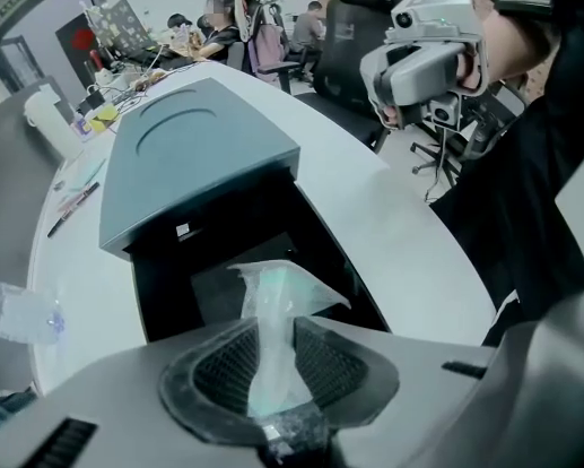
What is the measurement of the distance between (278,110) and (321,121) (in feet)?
0.26

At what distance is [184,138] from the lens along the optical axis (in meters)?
0.11

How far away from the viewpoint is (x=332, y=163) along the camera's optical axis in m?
0.20

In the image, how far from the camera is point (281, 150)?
107mm

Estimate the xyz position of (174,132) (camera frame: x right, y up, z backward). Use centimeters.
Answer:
(-10.2, 9.1, -11.8)

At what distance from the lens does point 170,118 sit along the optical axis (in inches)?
5.21

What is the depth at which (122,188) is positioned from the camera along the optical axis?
0.291ft

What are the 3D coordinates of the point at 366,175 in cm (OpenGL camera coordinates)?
(9.3, 7.2, -19.9)

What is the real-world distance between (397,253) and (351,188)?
3.37 inches

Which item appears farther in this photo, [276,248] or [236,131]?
[276,248]

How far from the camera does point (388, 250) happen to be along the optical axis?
0.512 feet

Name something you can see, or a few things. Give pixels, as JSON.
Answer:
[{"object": "small clear plastic package", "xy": [275, 325]}]

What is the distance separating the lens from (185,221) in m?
0.10

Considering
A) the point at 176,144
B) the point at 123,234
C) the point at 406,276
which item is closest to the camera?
the point at 123,234

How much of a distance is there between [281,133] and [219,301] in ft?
0.46

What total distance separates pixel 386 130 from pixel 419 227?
2.244ft

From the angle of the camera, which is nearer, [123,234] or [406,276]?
[123,234]

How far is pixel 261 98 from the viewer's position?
287 mm
